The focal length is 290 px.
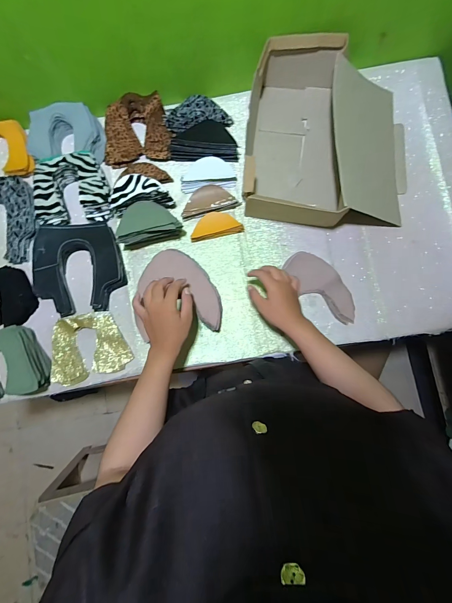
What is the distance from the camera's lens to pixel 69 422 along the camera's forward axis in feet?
4.287

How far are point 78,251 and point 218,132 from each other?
0.399 meters

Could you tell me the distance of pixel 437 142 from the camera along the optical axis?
0.614m

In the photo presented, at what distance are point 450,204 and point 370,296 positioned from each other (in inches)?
10.34

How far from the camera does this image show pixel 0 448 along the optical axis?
4.204 feet

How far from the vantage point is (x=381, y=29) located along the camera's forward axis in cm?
56.8

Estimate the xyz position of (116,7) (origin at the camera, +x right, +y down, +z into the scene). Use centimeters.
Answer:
(-19.1, -51.3, 50.0)

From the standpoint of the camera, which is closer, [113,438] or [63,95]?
[113,438]

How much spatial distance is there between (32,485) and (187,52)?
1622mm

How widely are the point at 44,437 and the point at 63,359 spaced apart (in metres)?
0.984

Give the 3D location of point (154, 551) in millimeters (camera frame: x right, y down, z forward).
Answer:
(-48, 168, 192)

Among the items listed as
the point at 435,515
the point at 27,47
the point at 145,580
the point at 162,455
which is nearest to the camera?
the point at 145,580

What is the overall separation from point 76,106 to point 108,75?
95mm

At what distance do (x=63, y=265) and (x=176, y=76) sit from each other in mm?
470

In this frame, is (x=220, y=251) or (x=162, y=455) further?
(x=220, y=251)

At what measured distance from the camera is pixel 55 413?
51.88 inches

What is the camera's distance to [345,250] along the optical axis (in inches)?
24.33

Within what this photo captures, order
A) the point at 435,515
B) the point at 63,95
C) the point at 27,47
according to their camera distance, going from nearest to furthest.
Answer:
the point at 435,515
the point at 27,47
the point at 63,95

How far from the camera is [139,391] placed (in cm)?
45.0

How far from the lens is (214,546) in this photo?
0.632 feet

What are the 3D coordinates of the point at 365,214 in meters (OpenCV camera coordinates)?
(0.271, -0.170, 0.556)

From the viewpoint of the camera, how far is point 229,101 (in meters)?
0.643

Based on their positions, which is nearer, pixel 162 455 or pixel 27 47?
pixel 162 455
